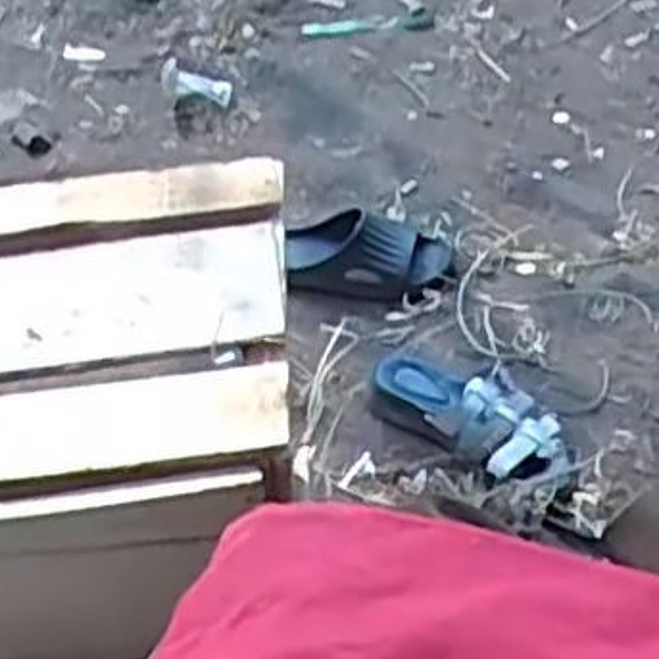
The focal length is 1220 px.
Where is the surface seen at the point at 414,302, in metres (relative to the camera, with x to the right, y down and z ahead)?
(0.097, -0.031, 1.399)

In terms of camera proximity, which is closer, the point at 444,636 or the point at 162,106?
the point at 444,636

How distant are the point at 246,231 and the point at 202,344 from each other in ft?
0.33

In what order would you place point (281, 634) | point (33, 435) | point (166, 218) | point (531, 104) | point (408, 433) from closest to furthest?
point (281, 634), point (33, 435), point (166, 218), point (408, 433), point (531, 104)

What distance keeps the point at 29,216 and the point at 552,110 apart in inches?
37.90

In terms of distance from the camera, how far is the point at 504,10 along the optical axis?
5.928 feet

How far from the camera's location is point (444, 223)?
149.8 centimetres

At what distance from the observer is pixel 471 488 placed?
47.30 inches

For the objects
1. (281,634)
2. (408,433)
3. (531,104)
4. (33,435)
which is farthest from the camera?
(531,104)

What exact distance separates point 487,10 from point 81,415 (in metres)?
1.25

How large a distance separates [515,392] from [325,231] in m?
0.36

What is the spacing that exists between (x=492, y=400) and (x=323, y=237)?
1.155ft

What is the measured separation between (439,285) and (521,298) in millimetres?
98

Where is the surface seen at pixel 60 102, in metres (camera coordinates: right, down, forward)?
(-0.357, -0.301, 1.650)

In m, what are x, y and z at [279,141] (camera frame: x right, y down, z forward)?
(-0.066, -0.250, 1.632)

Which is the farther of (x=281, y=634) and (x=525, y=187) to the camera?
(x=525, y=187)

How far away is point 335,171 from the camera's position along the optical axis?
5.232 ft

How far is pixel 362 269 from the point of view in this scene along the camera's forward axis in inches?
56.01

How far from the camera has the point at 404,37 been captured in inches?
67.86

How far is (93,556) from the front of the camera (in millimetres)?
770

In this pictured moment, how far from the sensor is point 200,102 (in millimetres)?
1663

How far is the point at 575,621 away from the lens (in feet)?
1.51

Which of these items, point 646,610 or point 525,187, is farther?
point 525,187
